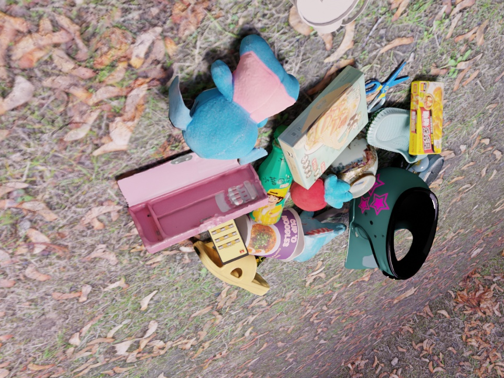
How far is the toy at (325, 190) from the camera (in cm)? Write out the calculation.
Edges: (292, 199), (350, 186)
Actual size parallel to the image plane ≈ 12.3 cm
Size in the image = √((350 − 292)² + (199 − 186)²) = 59 px
Focal length ≈ 480 px
Distance = focal length × actual size ÷ size in the image = 480 × 12.3 ÷ 59 = 100.1 cm
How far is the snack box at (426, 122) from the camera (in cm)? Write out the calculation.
Edges: (427, 81), (425, 154)
Actual size parallel to the image plane ≈ 15.5 cm
Size in the image = √((427 − 425)² + (154 − 81)²) = 73 px
Distance = focal length × actual size ÷ size in the image = 480 × 15.5 ÷ 73 = 101.9 cm
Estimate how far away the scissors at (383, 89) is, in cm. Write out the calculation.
Edges: (404, 61), (368, 113)
Actual size parallel to the image plane ≈ 12.5 cm
Size in the image = √((404 − 368)² + (113 − 61)²) = 63 px
Distance = focal length × actual size ÷ size in the image = 480 × 12.5 ÷ 63 = 95.2 cm
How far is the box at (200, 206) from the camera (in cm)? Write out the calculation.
Edges: (132, 218), (252, 166)
Actual size parallel to the image plane ≈ 22.5 cm
Size in the image = √((252 − 132)² + (218 − 166)²) = 131 px
Distance = focal length × actual size ÷ size in the image = 480 × 22.5 ÷ 131 = 82.4 cm
